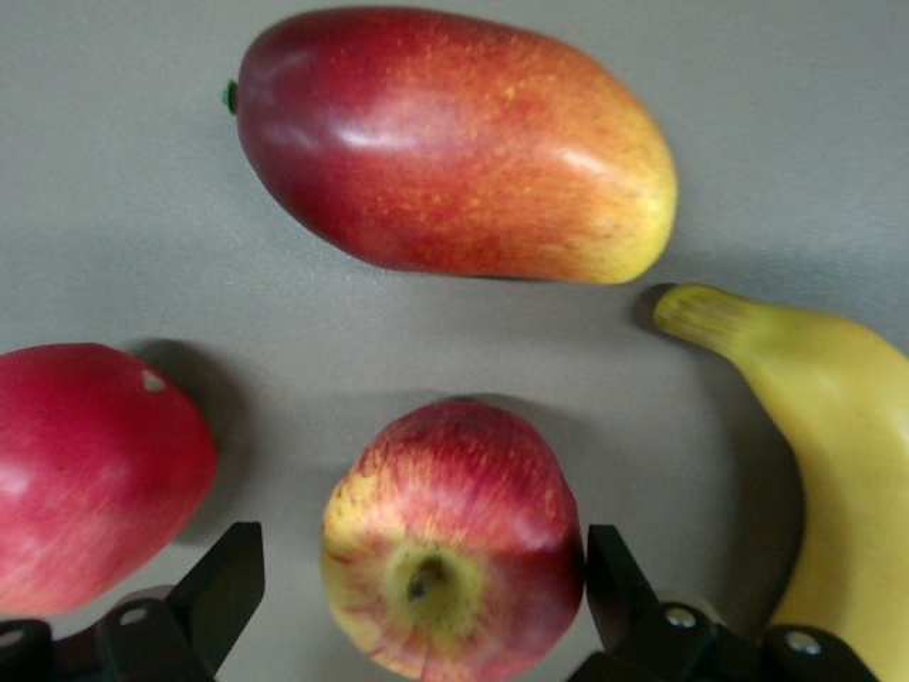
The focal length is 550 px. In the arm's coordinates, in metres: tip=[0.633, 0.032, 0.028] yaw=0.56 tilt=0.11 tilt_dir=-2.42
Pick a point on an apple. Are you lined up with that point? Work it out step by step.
Apple: pixel (448, 542)
Going straight down, the gripper lands at: (424, 555)
Offset right in the picture ≈ 0.012 m
Offset up in the picture ≈ 0.019 m
Picture right, in the arm's axes = (cos(yaw), sin(yaw)) = (cos(0.56), sin(0.56)) = (0.847, 0.531)
Picture up, in the arm's axes = (-sin(yaw), cos(yaw)) = (-0.531, 0.847)
Move = offset right * picture right + offset up * picture up = 0.012 * (0.847, 0.531) + 0.019 * (-0.531, 0.847) = (0.000, 0.022) m
Goal = tip + move = (0.633, 0.032) + (0.000, 0.022) = (0.633, 0.054) m
Distance to move = sqrt(0.000^2 + 0.022^2) = 0.022 m
Lined up (within 0.02 m)? 0.022 >= 0.02, so no
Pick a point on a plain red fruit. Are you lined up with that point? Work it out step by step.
Plain red fruit: pixel (85, 469)
Going straight down, the gripper lands at: (424, 555)
Offset right in the picture ≈ -0.083 m
Offset up in the picture ≈ 0.035 m
Picture right, in the arm's axes = (cos(yaw), sin(yaw)) = (cos(0.56), sin(0.56)) = (0.847, 0.531)
Picture up, in the arm's axes = (-sin(yaw), cos(yaw)) = (-0.531, 0.847)
Move = offset right * picture right + offset up * picture up = -0.083 * (0.847, 0.531) + 0.035 * (-0.531, 0.847) = (-0.089, -0.014) m
Goal = tip + move = (0.633, 0.032) + (-0.089, -0.014) = (0.544, 0.018) m
Distance to move = sqrt((-0.089)^2 + (-0.014)^2) = 0.090 m
Lined up (within 0.02 m)? 0.090 >= 0.02, so no
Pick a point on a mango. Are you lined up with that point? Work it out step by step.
Mango: pixel (455, 142)
Going straight down, the gripper lands at: (424, 555)
Offset right in the picture ≈ 0.015 m
Offset up in the picture ≈ 0.112 m
Picture right, in the arm's axes = (cos(yaw), sin(yaw)) = (cos(0.56), sin(0.56)) = (0.847, 0.531)
Picture up, in the arm's axes = (-sin(yaw), cos(yaw)) = (-0.531, 0.847)
Move = offset right * picture right + offset up * picture up = 0.015 * (0.847, 0.531) + 0.112 * (-0.531, 0.847) = (-0.047, 0.103) m
Goal = tip + move = (0.633, 0.032) + (-0.047, 0.103) = (0.586, 0.135) m
Distance to move = sqrt((-0.047)^2 + 0.103^2) = 0.113 m
Lined up (within 0.02 m)? 0.113 >= 0.02, so no
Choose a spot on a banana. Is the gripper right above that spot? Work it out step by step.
Banana: pixel (838, 426)
Going straight down, the gripper lands at: (424, 555)
Offset right in the picture ≈ 0.116 m
Offset up in the picture ≈ 0.040 m
Picture right, in the arm's axes = (cos(yaw), sin(yaw)) = (cos(0.56), sin(0.56)) = (0.847, 0.531)
Picture up, in the arm's axes = (-sin(yaw), cos(yaw)) = (-0.531, 0.847)
Move = offset right * picture right + offset up * picture up = 0.116 * (0.847, 0.531) + 0.040 * (-0.531, 0.847) = (0.077, 0.095) m
Goal = tip + move = (0.633, 0.032) + (0.077, 0.095) = (0.710, 0.127) m
Distance to move = sqrt(0.077^2 + 0.095^2) = 0.122 m
Lined up (within 0.02 m)? 0.122 >= 0.02, so no
